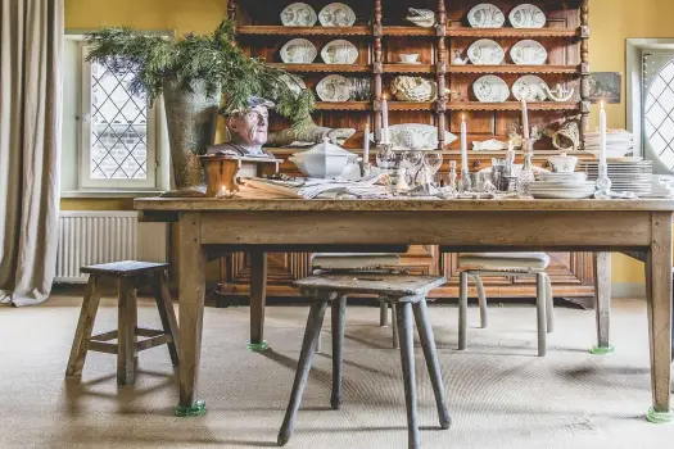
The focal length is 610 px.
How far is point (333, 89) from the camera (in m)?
4.703
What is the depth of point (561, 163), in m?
2.395
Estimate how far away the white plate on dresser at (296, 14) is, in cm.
471.1
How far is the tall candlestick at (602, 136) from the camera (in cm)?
219.6
